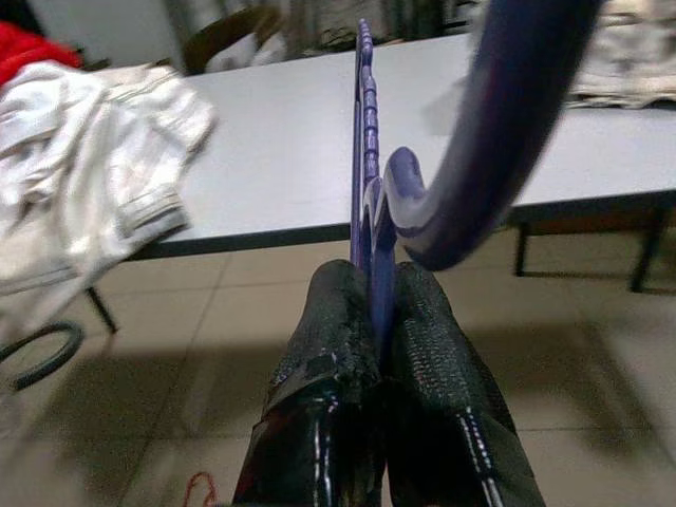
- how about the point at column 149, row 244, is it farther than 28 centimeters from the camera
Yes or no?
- yes
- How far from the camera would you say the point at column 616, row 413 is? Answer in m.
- around 0.866 meters
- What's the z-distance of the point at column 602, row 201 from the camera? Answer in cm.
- around 32.1 centimeters
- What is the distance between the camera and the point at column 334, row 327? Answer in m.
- around 0.066 meters
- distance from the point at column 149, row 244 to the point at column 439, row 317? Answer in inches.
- around 13.3 inches
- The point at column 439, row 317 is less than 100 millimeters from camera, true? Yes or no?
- yes
